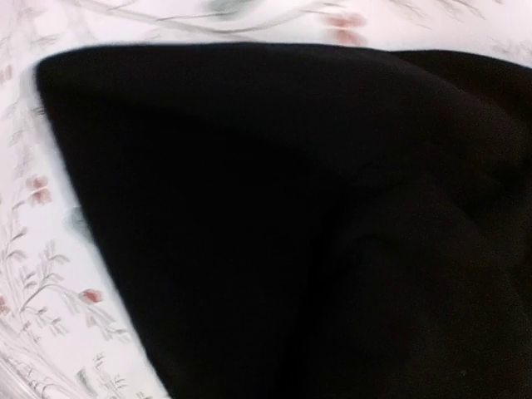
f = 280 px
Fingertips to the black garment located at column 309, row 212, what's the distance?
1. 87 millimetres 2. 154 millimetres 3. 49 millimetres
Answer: 3. 49 millimetres
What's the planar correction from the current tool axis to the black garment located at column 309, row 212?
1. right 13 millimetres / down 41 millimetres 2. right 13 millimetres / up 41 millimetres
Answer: 2. right 13 millimetres / up 41 millimetres
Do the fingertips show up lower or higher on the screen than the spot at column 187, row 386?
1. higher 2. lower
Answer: 1. higher
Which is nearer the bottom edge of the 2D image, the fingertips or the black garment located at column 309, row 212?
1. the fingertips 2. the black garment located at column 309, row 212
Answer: 1. the fingertips
